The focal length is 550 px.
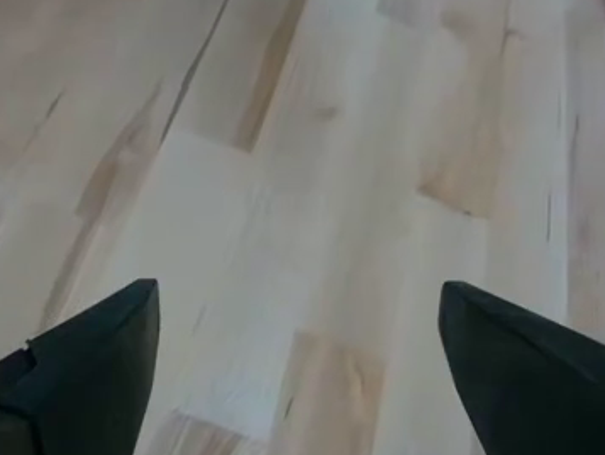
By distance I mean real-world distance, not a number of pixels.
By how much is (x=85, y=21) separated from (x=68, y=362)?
275 mm

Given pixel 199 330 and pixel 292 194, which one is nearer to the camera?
pixel 199 330

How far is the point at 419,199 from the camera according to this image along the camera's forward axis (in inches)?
11.88

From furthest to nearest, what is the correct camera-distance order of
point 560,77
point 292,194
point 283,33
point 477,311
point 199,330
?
point 560,77 > point 283,33 > point 292,194 > point 199,330 > point 477,311

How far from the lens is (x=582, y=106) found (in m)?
0.379

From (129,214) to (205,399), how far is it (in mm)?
90

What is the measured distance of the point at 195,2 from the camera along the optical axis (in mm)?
319

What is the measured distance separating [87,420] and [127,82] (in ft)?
0.796

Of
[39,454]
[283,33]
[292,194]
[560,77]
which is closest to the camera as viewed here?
[39,454]

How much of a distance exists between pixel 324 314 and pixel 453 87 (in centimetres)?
17.8

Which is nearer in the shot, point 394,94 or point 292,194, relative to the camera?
point 292,194

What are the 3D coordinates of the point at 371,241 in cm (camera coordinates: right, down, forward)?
(3.4, 0.7, 28.2)

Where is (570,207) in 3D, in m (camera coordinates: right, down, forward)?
(0.155, -0.012, 0.333)

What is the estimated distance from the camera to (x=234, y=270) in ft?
0.828

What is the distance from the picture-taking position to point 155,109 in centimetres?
27.8

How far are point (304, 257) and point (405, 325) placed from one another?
0.190 feet

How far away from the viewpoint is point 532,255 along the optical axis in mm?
309

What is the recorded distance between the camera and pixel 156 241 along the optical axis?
0.247 meters

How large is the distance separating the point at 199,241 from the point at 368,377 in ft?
0.322

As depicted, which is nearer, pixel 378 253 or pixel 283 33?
pixel 378 253

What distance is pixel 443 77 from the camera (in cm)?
35.0

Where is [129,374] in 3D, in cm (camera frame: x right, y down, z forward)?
(-2.7, 2.3, 8.5)

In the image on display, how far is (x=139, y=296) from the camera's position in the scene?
9.4 centimetres
